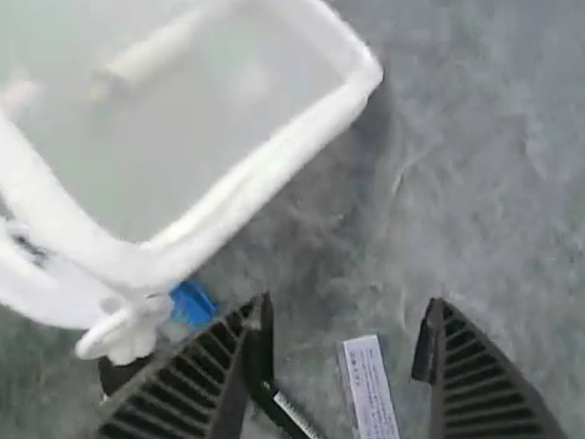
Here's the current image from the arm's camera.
Q: Please report the distance between the lens and the spot at column 456, row 28.
1) 231 mm 2) 165 mm 3) 324 mm
A: 3) 324 mm
Q: What's the distance to the small white printed strip at column 370, row 410 from the camera position?
1) 528 mm 2) 246 mm 3) 1132 mm
A: 2) 246 mm
Q: Report the depth value at the spot at column 559, row 53.
1) 685 mm 2) 157 mm 3) 75 mm 4) 328 mm
A: 4) 328 mm
